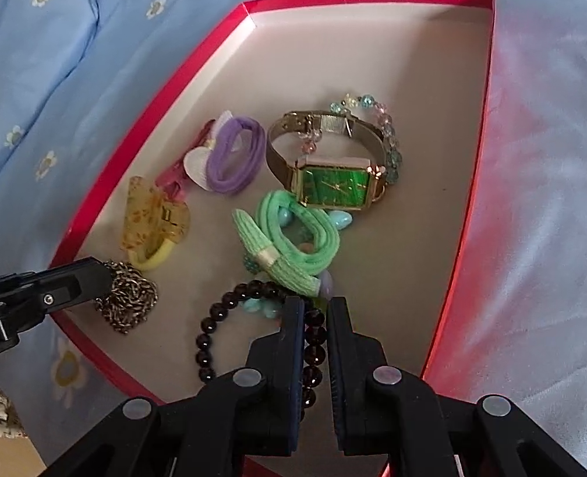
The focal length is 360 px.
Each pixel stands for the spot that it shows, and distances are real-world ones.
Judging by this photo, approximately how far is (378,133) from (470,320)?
0.100 m

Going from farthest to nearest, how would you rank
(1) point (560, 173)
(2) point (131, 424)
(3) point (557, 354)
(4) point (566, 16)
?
(4) point (566, 16), (1) point (560, 173), (3) point (557, 354), (2) point (131, 424)

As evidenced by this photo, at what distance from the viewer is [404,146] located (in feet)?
0.544

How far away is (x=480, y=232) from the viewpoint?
0.428 feet

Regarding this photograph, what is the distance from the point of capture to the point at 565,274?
4.18 inches

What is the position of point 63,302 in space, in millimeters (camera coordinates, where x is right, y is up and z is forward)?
(-116, -34, 153)

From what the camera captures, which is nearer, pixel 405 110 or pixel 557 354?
pixel 557 354

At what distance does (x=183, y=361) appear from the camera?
6.16 inches

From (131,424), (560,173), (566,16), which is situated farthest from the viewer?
(566,16)

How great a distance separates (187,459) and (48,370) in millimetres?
211

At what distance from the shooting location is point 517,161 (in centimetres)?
13.8

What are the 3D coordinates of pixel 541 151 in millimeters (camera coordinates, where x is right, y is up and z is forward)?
(116, 39, 135)

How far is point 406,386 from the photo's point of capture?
3.04 inches

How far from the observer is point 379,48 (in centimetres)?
21.1

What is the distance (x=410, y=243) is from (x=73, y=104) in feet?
1.730

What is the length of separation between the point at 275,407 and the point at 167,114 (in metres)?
0.227

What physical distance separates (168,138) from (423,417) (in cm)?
24.0

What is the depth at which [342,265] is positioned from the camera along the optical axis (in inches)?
5.87

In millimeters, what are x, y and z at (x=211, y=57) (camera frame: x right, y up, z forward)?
(-68, 145, 259)

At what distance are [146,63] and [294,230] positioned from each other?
0.353m

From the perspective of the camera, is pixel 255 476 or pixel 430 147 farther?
pixel 430 147

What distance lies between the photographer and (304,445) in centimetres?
11.8

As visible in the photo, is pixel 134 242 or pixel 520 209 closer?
pixel 520 209
